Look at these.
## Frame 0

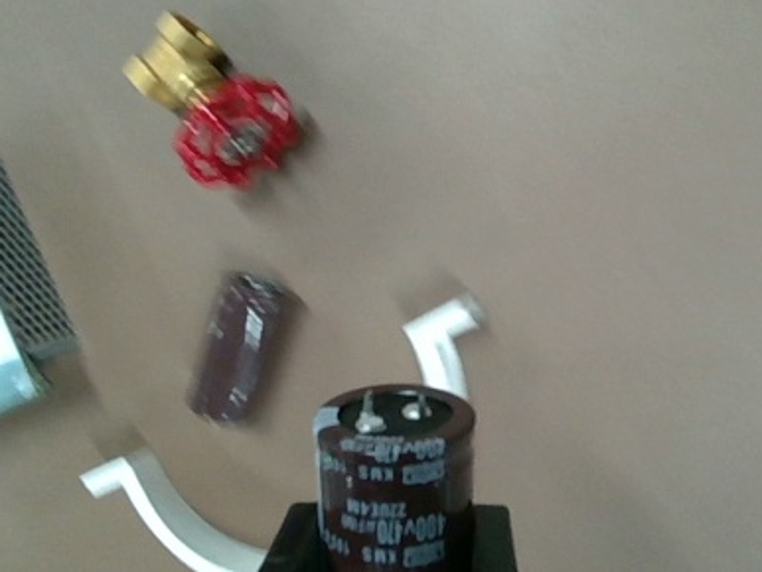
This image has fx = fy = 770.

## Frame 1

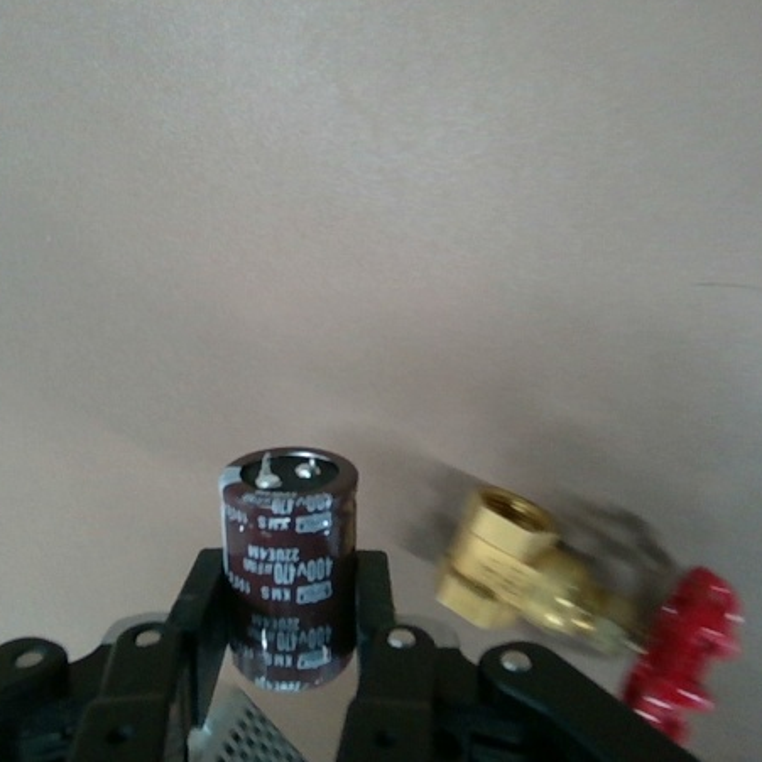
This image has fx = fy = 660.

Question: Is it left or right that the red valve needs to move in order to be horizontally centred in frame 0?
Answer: Right

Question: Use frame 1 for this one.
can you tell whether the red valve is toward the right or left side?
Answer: Right

